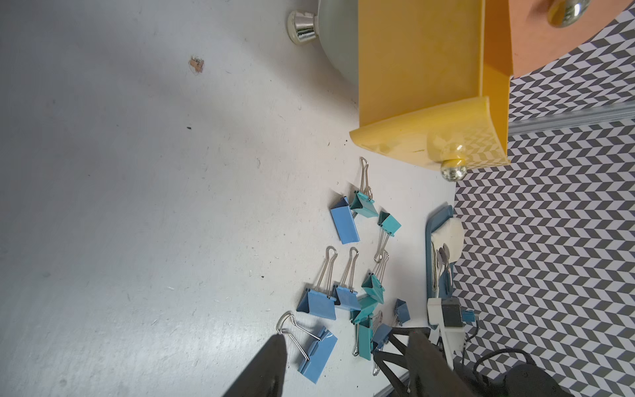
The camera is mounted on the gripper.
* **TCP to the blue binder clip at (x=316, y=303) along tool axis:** 12.2 centimetres
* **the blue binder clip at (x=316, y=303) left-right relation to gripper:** Left
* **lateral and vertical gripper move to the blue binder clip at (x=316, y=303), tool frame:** Left by 2.2 centimetres, down by 11.6 centimetres
